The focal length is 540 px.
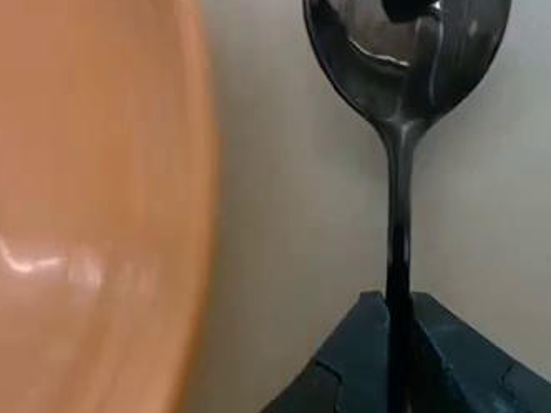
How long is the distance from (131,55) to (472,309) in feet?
0.31

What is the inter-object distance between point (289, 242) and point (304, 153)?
20 millimetres

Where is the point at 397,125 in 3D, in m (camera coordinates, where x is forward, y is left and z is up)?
(0.092, -0.021, 0.014)

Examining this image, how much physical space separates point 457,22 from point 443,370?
0.06 metres

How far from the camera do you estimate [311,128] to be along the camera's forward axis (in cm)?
12.0

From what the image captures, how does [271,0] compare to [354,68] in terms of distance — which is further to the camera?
[271,0]

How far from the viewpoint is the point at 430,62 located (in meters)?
0.09

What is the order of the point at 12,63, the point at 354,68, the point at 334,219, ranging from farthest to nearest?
the point at 12,63 → the point at 334,219 → the point at 354,68

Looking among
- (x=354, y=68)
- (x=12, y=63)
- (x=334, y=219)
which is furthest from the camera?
(x=12, y=63)

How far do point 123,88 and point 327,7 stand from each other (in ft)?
0.20

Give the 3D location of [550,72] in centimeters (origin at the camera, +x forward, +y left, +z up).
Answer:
(10.2, -5.5, 2.7)

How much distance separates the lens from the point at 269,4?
12.6 centimetres

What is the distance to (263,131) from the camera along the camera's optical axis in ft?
0.41

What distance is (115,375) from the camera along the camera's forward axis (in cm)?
12.6

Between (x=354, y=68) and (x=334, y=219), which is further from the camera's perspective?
(x=334, y=219)

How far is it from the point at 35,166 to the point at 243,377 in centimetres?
7.1

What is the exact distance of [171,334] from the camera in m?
0.12

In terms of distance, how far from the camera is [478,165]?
106 millimetres

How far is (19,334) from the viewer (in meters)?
0.14

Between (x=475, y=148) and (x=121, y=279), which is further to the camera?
(x=121, y=279)

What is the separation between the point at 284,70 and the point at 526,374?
8.4 cm

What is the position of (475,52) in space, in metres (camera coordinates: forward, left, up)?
(0.089, -0.034, 0.026)

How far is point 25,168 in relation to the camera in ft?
0.46
